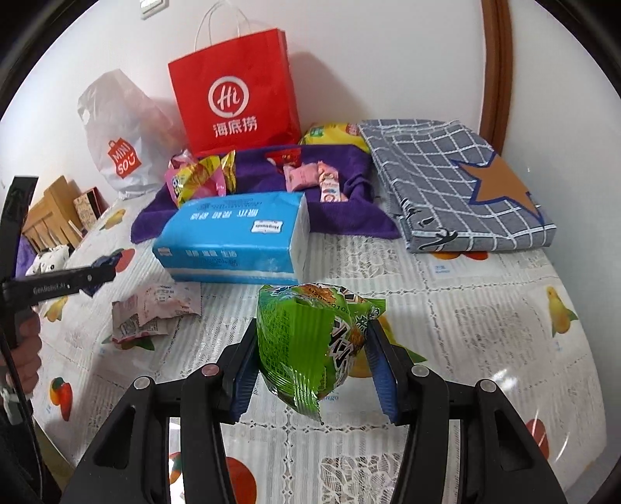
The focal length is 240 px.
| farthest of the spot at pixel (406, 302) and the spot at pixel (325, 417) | The spot at pixel (406, 302). |
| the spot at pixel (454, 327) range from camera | 18 cm. |
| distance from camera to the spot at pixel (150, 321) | 19 cm. |
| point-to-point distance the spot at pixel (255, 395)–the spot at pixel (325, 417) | 5 cm. |
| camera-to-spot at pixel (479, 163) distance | 32 cm. |
